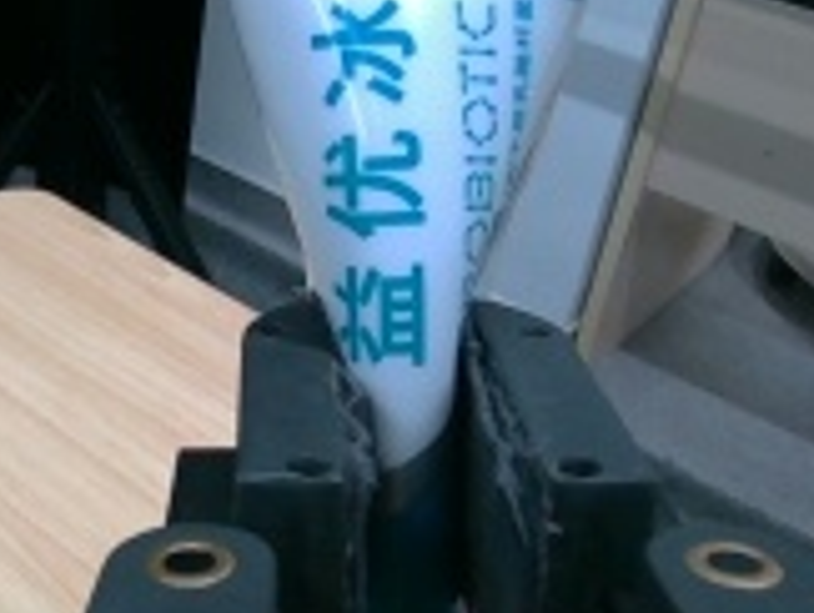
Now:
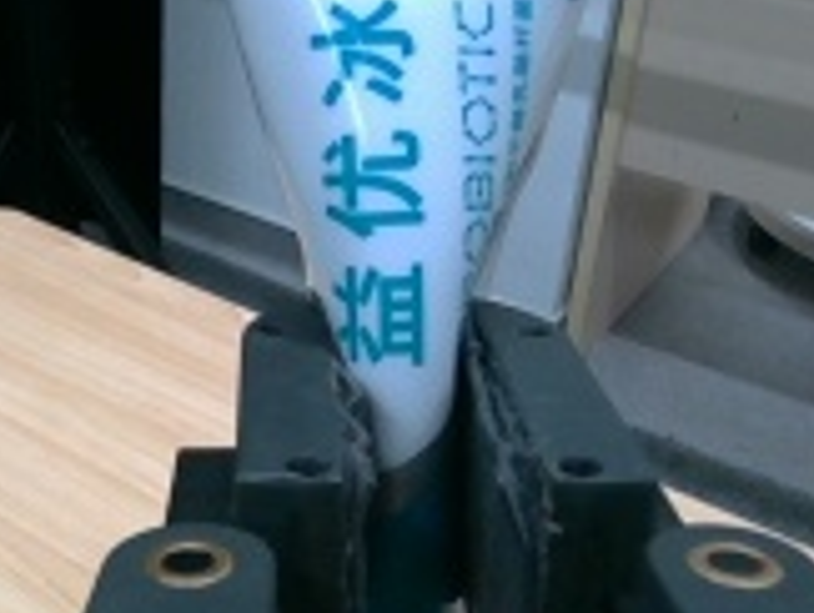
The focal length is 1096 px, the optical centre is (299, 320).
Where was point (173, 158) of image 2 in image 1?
[203, 128]
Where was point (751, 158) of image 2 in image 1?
[778, 194]
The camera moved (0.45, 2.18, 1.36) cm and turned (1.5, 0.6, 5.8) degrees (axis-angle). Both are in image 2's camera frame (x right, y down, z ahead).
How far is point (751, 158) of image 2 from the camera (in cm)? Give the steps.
Match in image 1: (778, 194)
Lens distortion: small
With the camera's turn undone = (778, 194) rotated by (-1.5, -0.6, -5.8) degrees = (749, 177)
Disparity in y = 177 − 158 = 19 px
Pixels from centre = 177 − 320 = -143 px
Depth = (focal length × move down − pixels from centre × move ahead) ÷ disparity = (1096 × 2.18 − (-143) × 1.36) ÷ 19 = (2389.28 − (-194.48)) ÷ 19 = 2583.76 ÷ 19 = 136.0 cm
